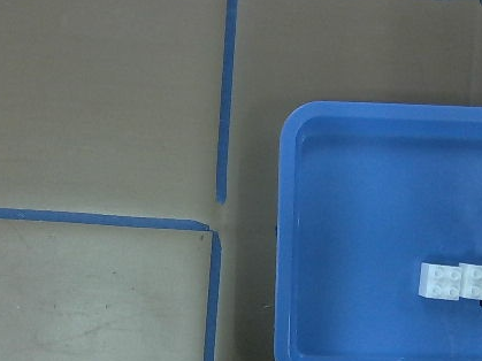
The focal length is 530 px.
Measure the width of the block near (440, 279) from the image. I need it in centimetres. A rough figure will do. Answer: 4 centimetres.
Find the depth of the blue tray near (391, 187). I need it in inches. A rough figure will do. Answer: 20 inches.
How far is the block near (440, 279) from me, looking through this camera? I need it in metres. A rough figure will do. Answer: 0.50 metres.
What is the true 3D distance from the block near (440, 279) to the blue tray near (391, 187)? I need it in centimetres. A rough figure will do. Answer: 10 centimetres.
